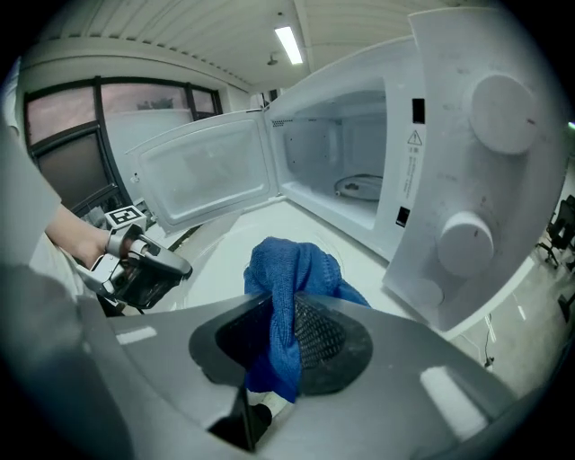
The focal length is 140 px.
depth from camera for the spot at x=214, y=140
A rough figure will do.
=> It's roughly 10 in from the lens.
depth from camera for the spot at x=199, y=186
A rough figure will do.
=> It's roughly 12 in from the lens.
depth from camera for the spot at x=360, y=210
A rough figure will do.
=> It's roughly 8 in from the lens.
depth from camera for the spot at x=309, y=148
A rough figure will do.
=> It's roughly 15 in from the lens.
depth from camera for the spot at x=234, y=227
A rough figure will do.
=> It's roughly 12 in from the lens.
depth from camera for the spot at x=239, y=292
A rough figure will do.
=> It's roughly 7 in from the lens.
